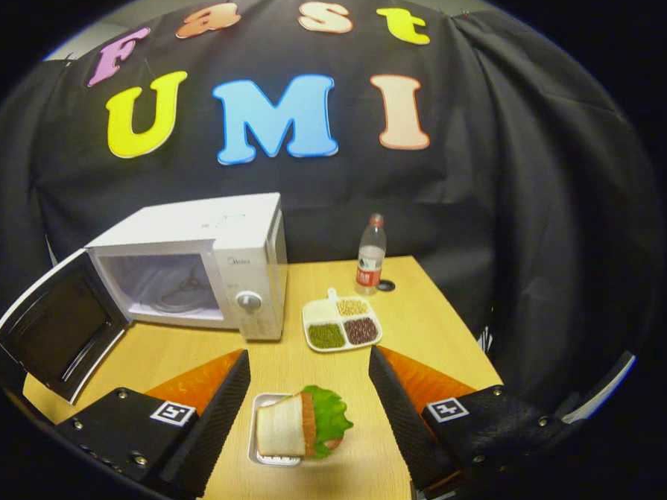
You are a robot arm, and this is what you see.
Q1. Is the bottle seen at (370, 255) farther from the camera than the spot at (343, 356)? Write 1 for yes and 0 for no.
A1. 1

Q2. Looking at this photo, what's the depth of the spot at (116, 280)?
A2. 14.3 inches

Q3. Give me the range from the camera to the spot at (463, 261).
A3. 31.0 inches

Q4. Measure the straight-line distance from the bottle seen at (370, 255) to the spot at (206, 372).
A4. 18.7 inches

